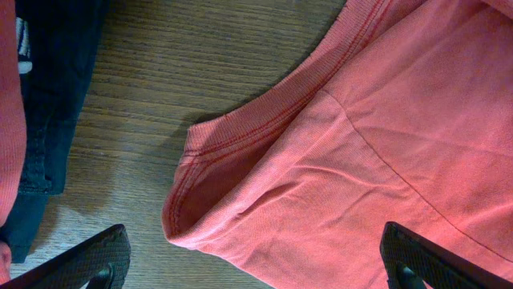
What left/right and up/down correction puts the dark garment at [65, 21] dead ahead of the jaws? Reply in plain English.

Correction is 8.2 centimetres left and 7.1 centimetres up.

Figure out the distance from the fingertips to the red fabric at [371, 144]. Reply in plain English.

Something like 10.7 centimetres.

